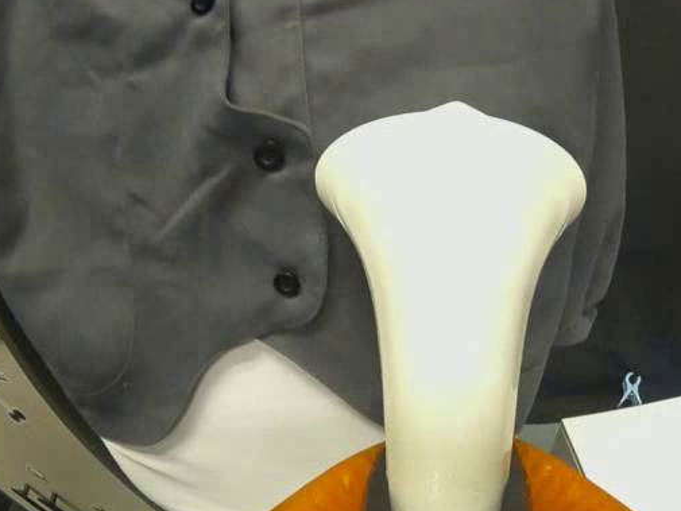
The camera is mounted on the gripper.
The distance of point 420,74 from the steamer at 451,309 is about 0.154 m.
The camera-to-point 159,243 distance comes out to 0.243 m.
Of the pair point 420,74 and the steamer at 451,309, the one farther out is point 420,74.
